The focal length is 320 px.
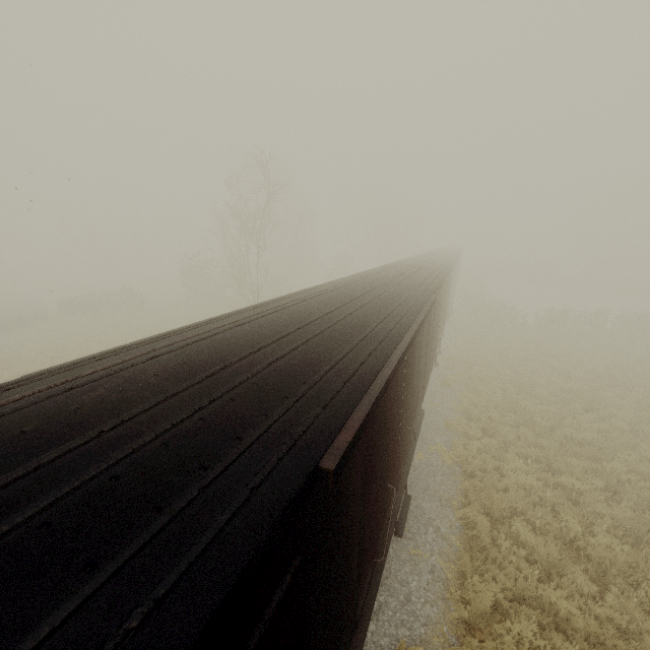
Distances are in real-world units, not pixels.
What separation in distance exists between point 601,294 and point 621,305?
6.92m

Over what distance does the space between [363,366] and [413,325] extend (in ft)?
7.56

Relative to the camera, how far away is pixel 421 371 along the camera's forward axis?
29.6 ft

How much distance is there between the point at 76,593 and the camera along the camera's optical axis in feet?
4.21

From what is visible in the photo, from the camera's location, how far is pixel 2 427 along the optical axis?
85.8 inches

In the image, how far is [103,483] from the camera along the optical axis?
1.78 m

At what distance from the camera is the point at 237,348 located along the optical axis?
3721mm

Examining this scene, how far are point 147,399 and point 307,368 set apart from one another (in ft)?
4.97

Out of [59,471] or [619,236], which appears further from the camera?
[619,236]

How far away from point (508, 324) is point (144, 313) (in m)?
30.9

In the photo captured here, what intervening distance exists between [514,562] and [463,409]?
20.2 ft

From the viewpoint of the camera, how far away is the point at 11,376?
1472 cm

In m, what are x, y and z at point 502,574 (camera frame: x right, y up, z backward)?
(3.73, -5.24, -6.84)

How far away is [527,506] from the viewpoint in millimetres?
8727

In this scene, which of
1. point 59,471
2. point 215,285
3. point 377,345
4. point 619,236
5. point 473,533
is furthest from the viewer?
point 619,236

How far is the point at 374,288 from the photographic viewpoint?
809 centimetres

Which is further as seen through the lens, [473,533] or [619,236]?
[619,236]

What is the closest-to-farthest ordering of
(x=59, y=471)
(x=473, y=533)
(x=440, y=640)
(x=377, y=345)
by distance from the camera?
(x=59, y=471) → (x=377, y=345) → (x=440, y=640) → (x=473, y=533)

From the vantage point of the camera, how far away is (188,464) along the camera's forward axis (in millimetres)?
1999

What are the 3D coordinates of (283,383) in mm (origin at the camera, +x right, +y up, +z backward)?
(-392, -556, -3094)

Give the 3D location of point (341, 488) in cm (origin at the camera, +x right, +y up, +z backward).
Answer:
(15, -150, -300)

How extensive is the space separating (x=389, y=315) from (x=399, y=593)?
521 cm

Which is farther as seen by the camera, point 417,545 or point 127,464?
point 417,545
